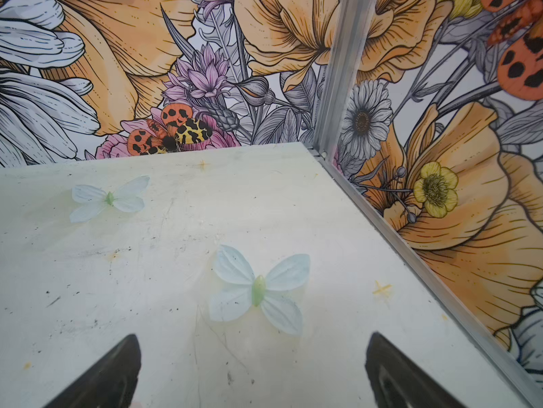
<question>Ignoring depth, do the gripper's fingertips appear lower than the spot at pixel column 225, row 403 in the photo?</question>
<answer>no</answer>
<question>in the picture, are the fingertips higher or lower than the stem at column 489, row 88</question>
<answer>lower</answer>
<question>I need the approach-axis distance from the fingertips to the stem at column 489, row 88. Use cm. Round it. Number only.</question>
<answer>19</answer>
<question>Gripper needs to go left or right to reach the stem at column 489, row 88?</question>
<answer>right</answer>
